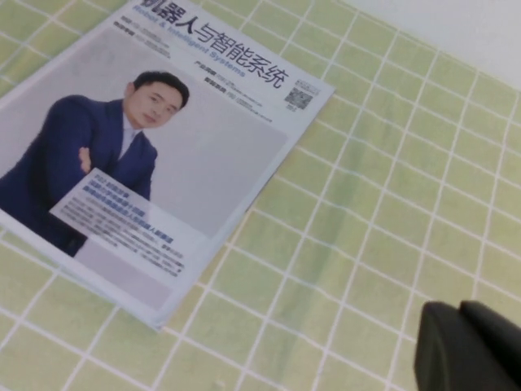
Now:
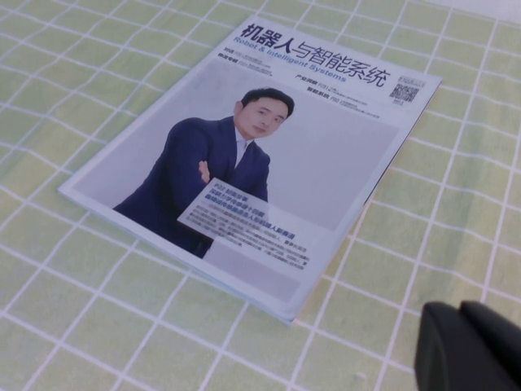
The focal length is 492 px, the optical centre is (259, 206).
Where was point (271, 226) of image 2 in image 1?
[150, 227]
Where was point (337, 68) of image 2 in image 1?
[238, 60]
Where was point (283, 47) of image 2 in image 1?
[185, 26]
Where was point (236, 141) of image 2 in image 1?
[123, 129]
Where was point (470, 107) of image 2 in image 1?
[357, 122]
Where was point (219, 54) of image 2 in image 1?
[115, 23]
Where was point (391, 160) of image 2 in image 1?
[278, 168]
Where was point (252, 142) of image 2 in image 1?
[141, 132]
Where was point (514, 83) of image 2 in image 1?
[400, 101]
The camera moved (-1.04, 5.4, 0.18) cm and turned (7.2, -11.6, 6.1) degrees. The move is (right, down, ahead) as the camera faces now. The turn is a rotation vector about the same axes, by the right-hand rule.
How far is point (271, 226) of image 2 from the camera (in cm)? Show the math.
In image 1: (150, 227)
Lens distortion: small
Corrected for the turn = (150, 227) rotated by (-7.2, 11.6, -6.1) degrees = (257, 295)
Parallax in y = 295 - 226 = 69 px
Pixels from centre = 295 - 206 = 89 px
Depth = (focal length * move down - pixels from centre * move ahead) / parallax = (492 * 5.4 - 89 * 0.18) / 69 = (2656.8 - 16.02) / 69 = 2640.78 / 69 = 38.3 cm
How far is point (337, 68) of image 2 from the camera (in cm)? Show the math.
In image 1: (238, 60)
Lens distortion: small
Corrected for the turn = (238, 60) rotated by (-7.2, 11.6, -6.1) degrees = (325, 122)
Parallax in y = 122 - 68 = 54 px
Pixels from centre = 122 - 206 = -84 px
Depth = (focal length * move down - pixels from centre * move ahead) / parallax = (492 * 5.4 - (-84) * 0.18) / 54 = (2656.8 - (-15.12)) / 54 = 2671.92 / 54 = 49.5 cm
